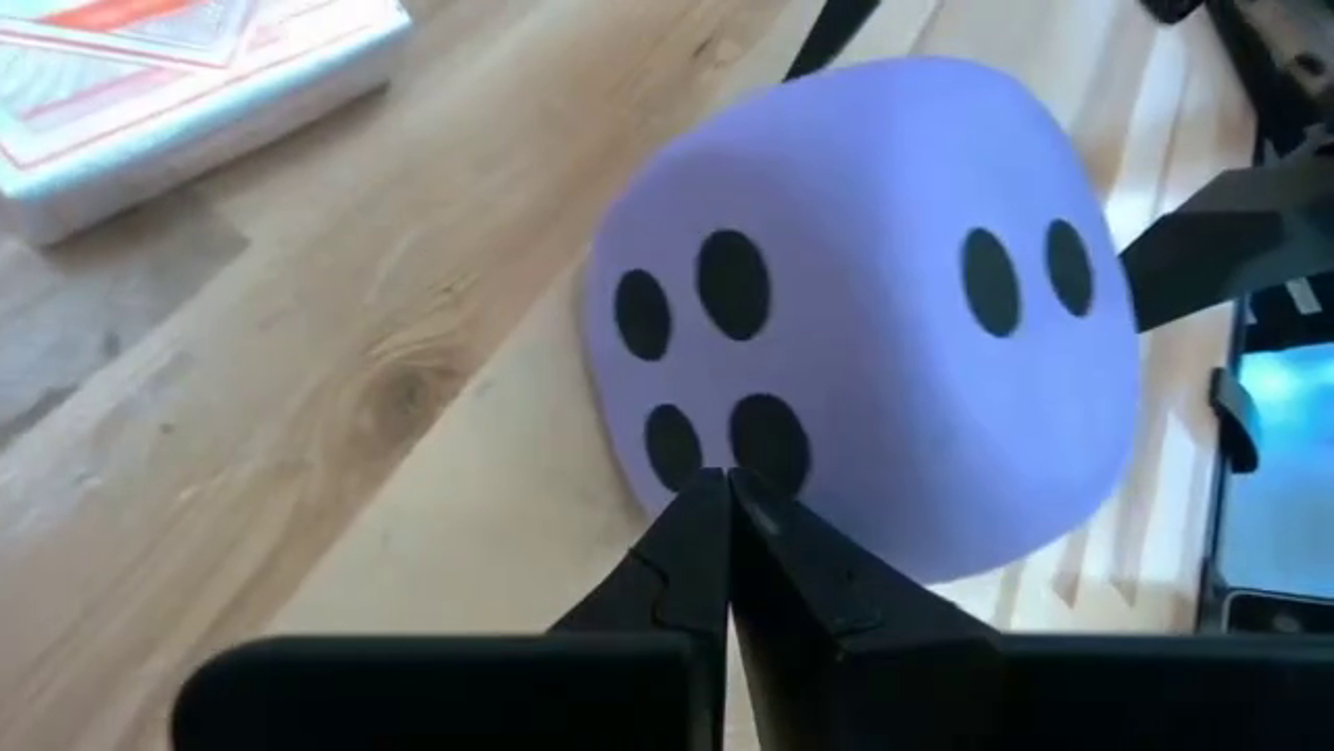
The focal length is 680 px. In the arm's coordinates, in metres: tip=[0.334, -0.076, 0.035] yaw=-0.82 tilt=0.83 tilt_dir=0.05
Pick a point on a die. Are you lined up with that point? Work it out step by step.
Die: at (876, 376)
Where the gripper would land, going straight down: (602, 514)
Error right in the image ≈ 0.001 m
Error up in the image ≈ 0.014 m
Image right, in the arm's axes = (cos(yaw), sin(yaw)) = (cos(-0.82), sin(-0.82)) = (0.682, -0.731)
Image up, in the arm's axes = (-sin(yaw), cos(yaw)) = (0.731, 0.682)
Move = error right × image right + error up × image up = 0.001 × (0.682, -0.731) + 0.014 × (0.731, 0.682) = (0.011, 0.009) m
New position = tip + move = (0.334, -0.076) + (0.011, 0.009) = (0.345, -0.067) m
Distance to move = √(0.011² + 0.009²) = 0.014 m
Lined up (within 0.02 m)? 0.014 < 0.02, so yes
